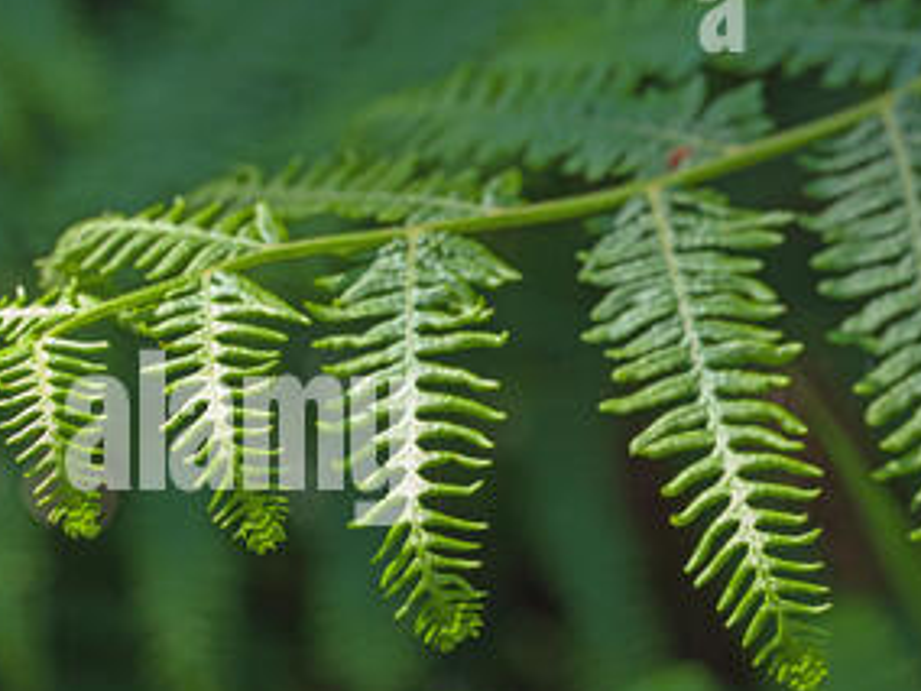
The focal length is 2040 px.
The overall length of the fern leaflet @ (715, 410) works out to 0.075 m.
The distance between the lens and the fern leaflet @ (715, 410) is 0.282 m.
The breadth of the fern leaflet @ (715, 410) is about 0.024 m.
